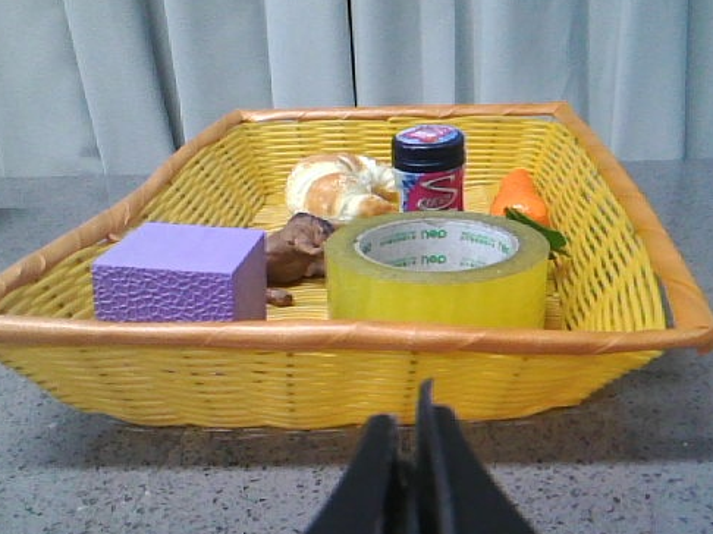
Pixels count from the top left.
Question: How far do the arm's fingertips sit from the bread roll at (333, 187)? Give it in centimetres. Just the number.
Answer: 39.7

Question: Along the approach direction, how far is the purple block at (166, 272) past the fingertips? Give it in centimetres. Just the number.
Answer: 18.8

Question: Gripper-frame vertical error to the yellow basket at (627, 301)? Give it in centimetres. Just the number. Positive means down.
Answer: 5.4

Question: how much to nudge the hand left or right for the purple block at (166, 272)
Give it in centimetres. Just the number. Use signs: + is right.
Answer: -10.3

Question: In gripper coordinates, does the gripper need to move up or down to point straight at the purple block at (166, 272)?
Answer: down

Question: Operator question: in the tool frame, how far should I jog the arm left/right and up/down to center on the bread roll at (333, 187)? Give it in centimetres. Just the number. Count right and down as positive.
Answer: [-5.1, 5.1]

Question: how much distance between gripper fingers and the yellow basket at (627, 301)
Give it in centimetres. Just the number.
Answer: 22.4

